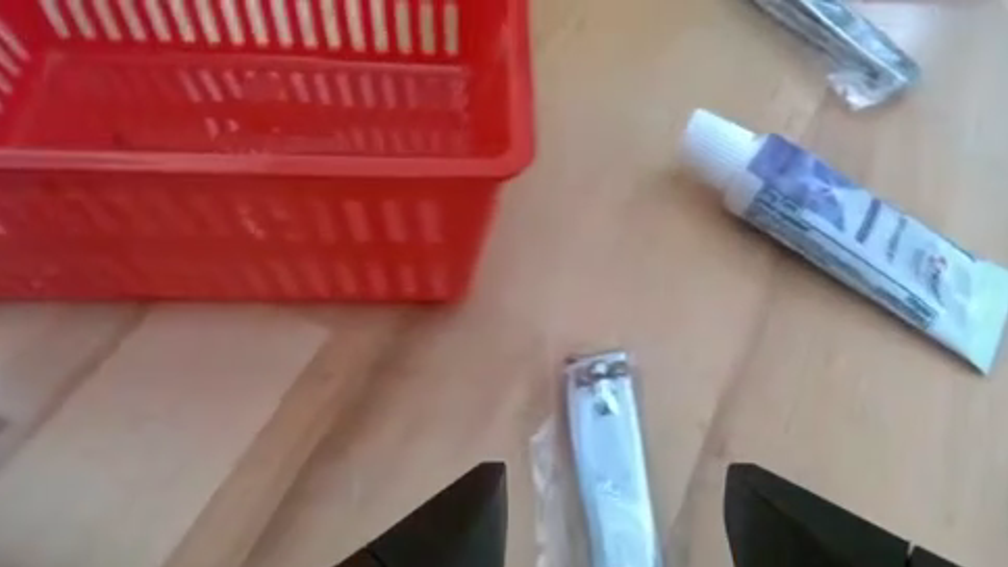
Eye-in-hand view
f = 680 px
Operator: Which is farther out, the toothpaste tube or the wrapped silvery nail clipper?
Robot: the toothpaste tube
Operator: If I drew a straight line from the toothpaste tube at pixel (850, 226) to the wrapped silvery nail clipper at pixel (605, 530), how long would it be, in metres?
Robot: ~0.106 meters
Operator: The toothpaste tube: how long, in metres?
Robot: ~0.102 meters
